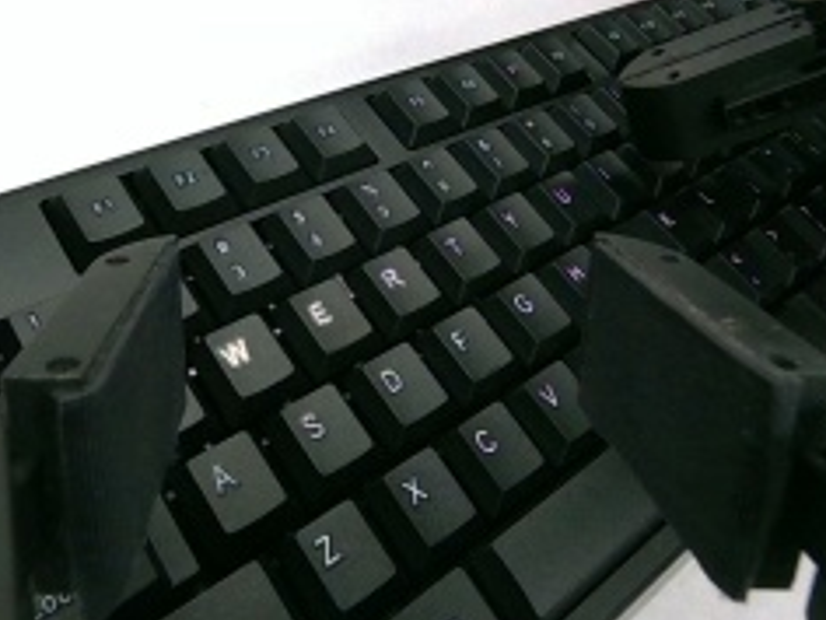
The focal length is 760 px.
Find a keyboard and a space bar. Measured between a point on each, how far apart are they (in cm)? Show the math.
Keyboard: at (404, 513), depth ≈ 13.0 cm
Space bar: at (540, 569), depth ≈ 13.1 cm
Difference across the image ≈ 2.6 cm
Depth difference = 13.1 − 13.0 = 0.1 cm
Distance = √(difference across the image² + depth difference²) = √(2.6² + 0.1²) = 2.6 cm
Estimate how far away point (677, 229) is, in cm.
19.1
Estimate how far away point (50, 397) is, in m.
0.067
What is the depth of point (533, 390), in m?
0.151
